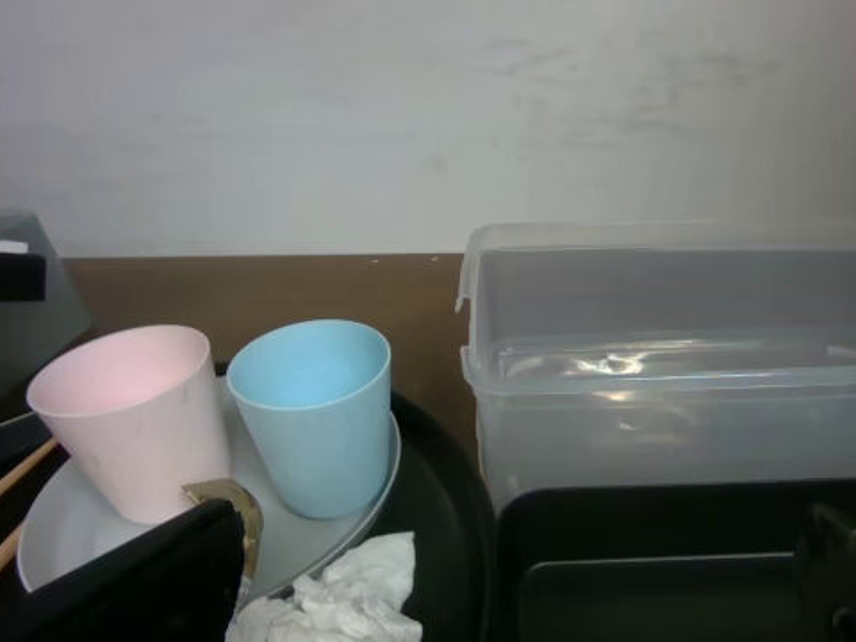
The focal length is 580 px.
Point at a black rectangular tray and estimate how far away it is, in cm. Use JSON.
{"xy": [657, 562], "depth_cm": 28.6}
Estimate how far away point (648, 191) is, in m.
0.600
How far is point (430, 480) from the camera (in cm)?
33.4
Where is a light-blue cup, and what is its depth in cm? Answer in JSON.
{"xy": [309, 373], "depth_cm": 31.9}
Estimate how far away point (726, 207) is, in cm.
60.8
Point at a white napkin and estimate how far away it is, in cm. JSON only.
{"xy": [345, 607], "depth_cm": 23.2}
